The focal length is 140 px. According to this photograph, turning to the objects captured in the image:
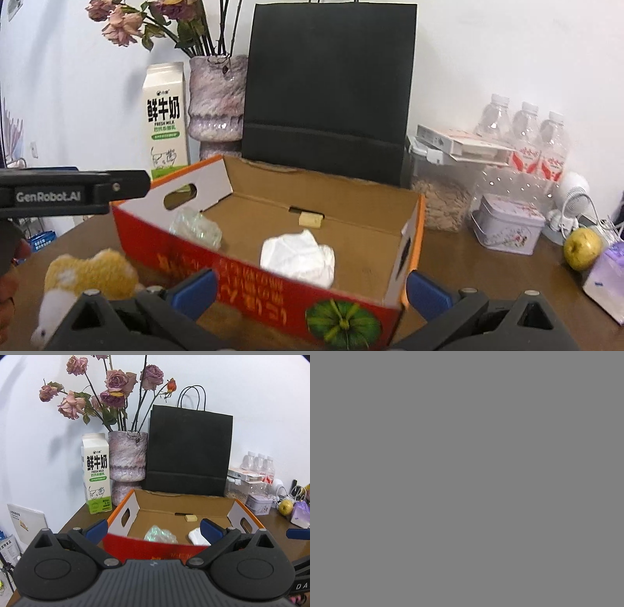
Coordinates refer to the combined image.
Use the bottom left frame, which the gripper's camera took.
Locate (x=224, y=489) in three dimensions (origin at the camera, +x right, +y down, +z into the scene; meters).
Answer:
(0.231, 0.016, 0.437)

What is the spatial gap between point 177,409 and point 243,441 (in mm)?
321

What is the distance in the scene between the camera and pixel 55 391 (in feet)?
0.95

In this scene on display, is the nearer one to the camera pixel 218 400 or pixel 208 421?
pixel 208 421

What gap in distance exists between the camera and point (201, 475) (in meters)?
0.42

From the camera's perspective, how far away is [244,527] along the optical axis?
0.31m

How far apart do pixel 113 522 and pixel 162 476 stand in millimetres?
215

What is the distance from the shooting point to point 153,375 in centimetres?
27.1

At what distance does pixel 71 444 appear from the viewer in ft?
1.66

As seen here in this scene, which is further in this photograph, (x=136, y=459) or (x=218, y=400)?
(x=218, y=400)

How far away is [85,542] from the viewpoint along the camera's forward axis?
0.07 m

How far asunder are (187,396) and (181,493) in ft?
1.16

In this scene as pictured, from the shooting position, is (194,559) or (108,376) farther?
(108,376)

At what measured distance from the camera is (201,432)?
387 mm

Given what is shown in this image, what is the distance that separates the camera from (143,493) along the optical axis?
42.8 centimetres

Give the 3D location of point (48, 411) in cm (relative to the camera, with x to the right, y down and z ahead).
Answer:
(-47.3, -32.5, 45.6)

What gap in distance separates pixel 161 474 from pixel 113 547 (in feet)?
0.85
